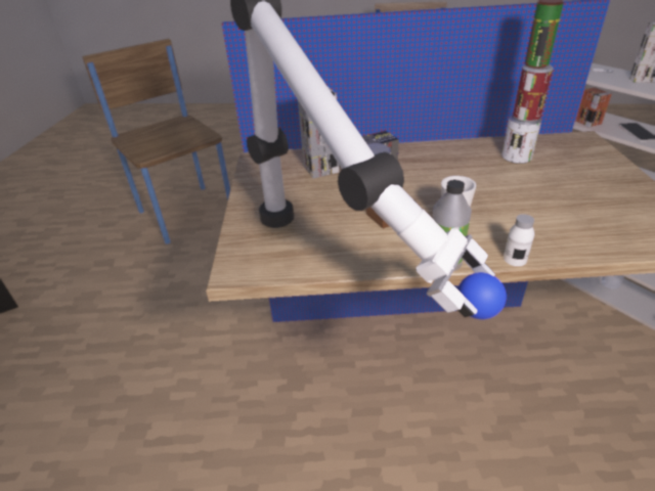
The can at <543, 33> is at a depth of 100.0 centimeters.
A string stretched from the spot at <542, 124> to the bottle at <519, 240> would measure 76.2 centimeters.
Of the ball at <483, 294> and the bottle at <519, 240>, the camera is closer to the ball.
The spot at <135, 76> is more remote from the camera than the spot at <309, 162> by 112.0 centimeters.
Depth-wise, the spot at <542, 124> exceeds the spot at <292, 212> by 42.1 centimeters.
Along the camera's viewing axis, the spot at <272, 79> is 82.1 centimeters out.
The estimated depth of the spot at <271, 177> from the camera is 93.9 centimeters.
